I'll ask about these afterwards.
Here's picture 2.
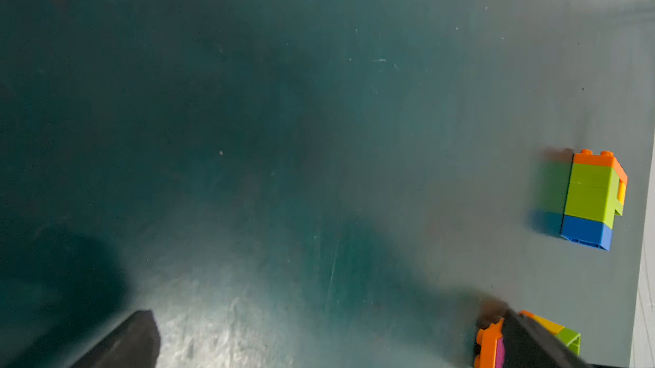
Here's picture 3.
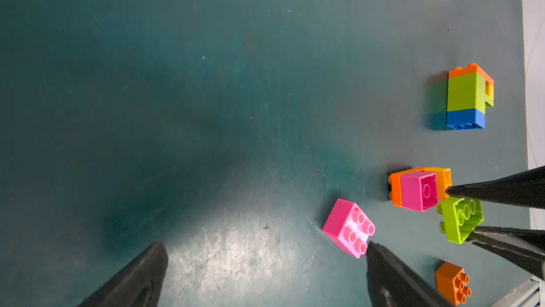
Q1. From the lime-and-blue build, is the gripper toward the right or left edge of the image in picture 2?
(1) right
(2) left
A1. 2

